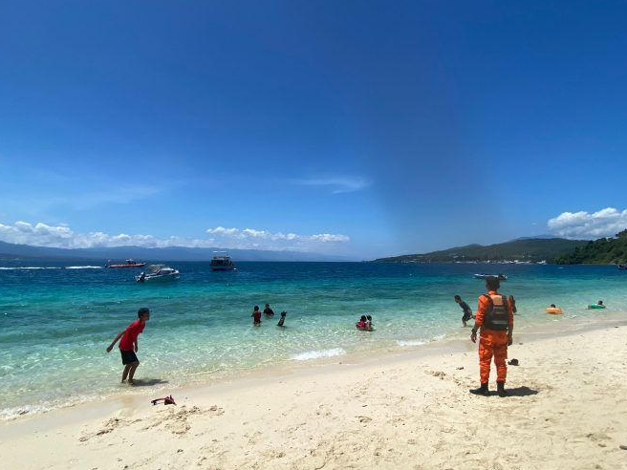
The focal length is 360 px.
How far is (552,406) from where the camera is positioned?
6.26 metres

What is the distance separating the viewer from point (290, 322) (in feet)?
62.6

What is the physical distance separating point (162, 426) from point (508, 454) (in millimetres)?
5428

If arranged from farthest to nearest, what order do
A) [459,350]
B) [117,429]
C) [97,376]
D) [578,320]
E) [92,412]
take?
[578,320]
[459,350]
[97,376]
[92,412]
[117,429]

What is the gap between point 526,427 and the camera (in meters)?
5.43

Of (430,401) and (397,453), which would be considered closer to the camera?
(397,453)

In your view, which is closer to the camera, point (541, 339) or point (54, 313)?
point (541, 339)

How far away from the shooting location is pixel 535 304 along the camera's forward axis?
2761cm

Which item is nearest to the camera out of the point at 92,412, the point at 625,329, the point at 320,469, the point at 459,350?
the point at 320,469

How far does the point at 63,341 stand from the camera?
47.4 ft

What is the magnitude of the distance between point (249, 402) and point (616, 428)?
6158 millimetres

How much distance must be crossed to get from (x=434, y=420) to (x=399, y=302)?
2278cm

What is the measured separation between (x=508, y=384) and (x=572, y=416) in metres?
1.97

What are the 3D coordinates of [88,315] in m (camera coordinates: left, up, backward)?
(13.44, -4.86, -21.33)

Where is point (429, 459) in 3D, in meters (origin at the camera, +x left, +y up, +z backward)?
(-1.50, -2.92, -4.64)

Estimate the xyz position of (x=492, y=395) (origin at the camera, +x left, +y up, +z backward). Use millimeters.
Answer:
(-3459, -3126, -6922)

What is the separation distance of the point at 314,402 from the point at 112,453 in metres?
3.55

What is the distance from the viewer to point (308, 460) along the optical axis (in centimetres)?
474

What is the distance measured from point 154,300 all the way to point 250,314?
39.7ft

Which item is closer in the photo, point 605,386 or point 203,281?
point 605,386

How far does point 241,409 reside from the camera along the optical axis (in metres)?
6.98

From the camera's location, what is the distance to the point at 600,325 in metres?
18.2

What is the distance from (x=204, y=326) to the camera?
17805mm
